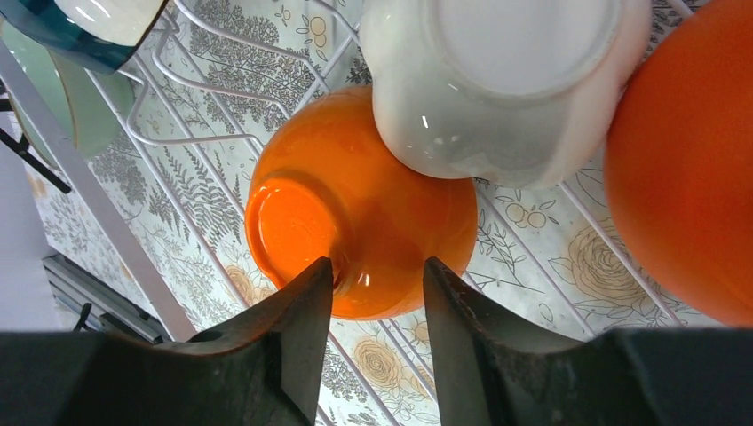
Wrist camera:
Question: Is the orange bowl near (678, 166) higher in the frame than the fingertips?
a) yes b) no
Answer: a

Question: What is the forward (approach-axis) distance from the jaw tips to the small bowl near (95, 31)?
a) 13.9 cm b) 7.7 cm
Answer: b

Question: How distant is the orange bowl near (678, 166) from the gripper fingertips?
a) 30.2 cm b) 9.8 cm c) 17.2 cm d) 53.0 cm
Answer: b

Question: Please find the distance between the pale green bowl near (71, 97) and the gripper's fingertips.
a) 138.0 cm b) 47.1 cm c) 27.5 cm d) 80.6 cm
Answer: c

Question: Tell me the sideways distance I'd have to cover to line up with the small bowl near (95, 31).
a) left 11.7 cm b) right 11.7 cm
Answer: a

